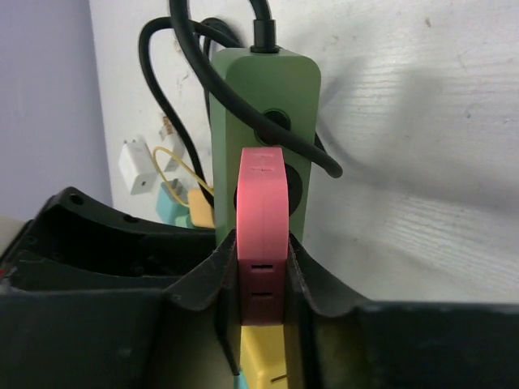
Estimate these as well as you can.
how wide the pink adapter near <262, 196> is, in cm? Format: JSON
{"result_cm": 1.7}

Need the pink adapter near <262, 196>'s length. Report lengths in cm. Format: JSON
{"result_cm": 6.8}

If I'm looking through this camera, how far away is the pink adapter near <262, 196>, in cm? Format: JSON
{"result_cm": 10.5}

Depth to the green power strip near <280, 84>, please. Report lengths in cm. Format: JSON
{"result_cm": 14.2}

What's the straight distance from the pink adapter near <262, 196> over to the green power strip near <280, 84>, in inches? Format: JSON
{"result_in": 2.5}

